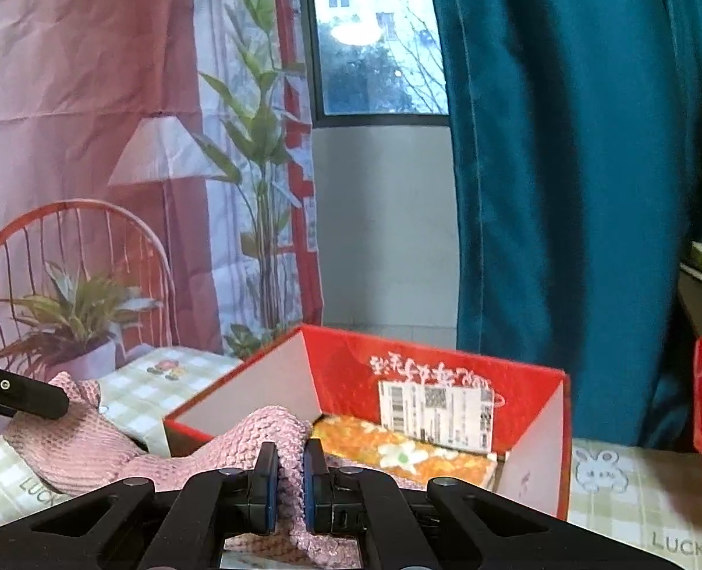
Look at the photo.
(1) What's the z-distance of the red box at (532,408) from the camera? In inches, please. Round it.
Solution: 16 inches
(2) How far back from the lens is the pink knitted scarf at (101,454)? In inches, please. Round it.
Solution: 8 inches
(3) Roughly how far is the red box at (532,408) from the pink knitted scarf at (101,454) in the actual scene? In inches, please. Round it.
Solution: 15 inches
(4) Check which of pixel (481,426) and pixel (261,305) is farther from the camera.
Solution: Pixel (261,305)
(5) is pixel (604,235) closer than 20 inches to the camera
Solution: Yes
